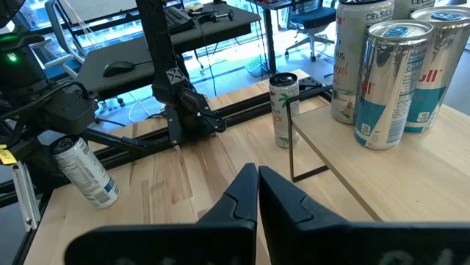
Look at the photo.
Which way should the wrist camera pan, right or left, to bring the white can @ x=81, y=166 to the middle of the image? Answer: left
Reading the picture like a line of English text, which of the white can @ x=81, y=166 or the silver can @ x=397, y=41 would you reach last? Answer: the silver can
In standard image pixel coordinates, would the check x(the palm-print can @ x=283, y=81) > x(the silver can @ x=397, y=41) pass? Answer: no
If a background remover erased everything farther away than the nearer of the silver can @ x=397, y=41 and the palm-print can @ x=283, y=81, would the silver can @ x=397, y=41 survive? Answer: yes
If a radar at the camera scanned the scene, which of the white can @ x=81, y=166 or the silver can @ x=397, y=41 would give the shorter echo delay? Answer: the silver can
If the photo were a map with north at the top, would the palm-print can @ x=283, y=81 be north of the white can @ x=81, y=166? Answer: yes
